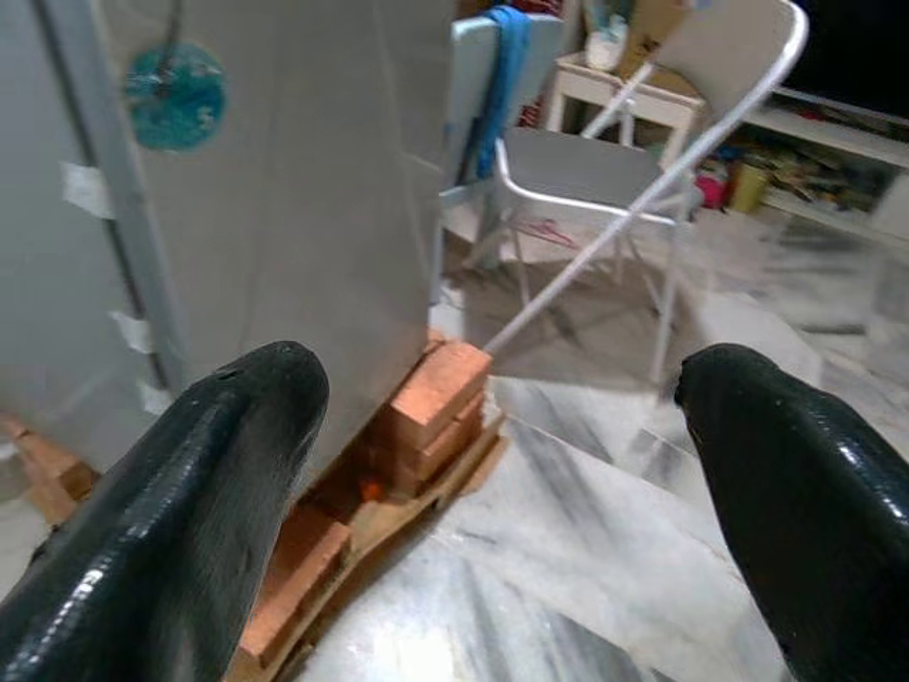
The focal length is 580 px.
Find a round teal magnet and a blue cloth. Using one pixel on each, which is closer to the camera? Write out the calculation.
Round teal magnet: at (172, 94), depth ≈ 35.7 cm
Blue cloth: at (500, 64), depth ≈ 109.6 cm
Compare the depths: 35.7 < 109.6
Answer: round teal magnet
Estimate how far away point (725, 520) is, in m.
0.09
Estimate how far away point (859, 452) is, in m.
0.07
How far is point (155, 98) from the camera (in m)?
0.35
